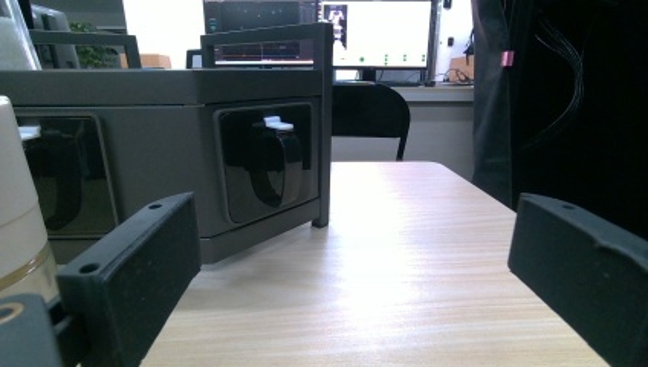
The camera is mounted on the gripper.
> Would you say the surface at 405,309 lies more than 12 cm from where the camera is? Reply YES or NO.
YES
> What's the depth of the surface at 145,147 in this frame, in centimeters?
23.1 cm
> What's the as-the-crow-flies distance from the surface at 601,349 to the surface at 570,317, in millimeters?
8 mm
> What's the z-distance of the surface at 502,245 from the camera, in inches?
12.8 in
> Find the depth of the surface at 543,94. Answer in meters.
1.230 m
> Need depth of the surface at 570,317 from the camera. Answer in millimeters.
79 mm
